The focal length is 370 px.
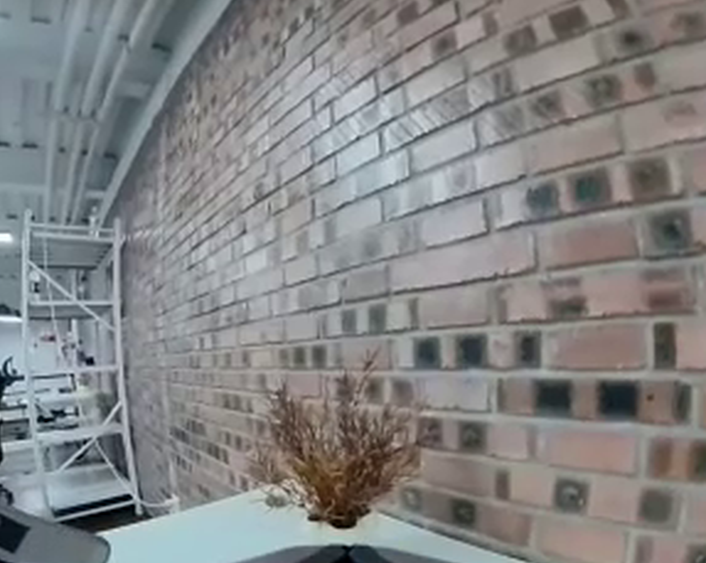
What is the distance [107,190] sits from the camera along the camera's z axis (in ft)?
9.958

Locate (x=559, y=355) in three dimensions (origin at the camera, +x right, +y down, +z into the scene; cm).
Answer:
(24.7, 7.9, 40.4)

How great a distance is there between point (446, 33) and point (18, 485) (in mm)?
3998

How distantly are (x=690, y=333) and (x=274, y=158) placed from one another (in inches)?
34.27

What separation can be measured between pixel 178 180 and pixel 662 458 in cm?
165.5

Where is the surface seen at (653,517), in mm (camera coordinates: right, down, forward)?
(337, 240, 287)

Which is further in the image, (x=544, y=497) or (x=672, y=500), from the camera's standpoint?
(x=544, y=497)

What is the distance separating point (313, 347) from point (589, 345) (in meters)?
0.506

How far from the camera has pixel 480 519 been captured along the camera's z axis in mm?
436

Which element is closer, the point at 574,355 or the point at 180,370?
the point at 574,355

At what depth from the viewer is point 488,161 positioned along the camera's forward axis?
1.648 feet

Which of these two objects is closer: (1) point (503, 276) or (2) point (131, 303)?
(1) point (503, 276)

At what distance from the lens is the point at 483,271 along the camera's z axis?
1.612ft

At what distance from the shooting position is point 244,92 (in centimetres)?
107.0

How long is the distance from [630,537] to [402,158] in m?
0.623

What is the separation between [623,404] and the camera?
34.1 cm

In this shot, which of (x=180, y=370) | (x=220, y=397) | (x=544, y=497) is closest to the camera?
(x=544, y=497)

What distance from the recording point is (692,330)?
303 mm

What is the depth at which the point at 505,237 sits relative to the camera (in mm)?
475

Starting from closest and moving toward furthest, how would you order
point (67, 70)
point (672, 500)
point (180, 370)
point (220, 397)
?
point (672, 500) → point (220, 397) → point (180, 370) → point (67, 70)

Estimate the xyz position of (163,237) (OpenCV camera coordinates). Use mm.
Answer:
(-813, -215, 1542)

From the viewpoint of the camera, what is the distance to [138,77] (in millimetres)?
1967

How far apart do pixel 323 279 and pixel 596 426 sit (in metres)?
0.531
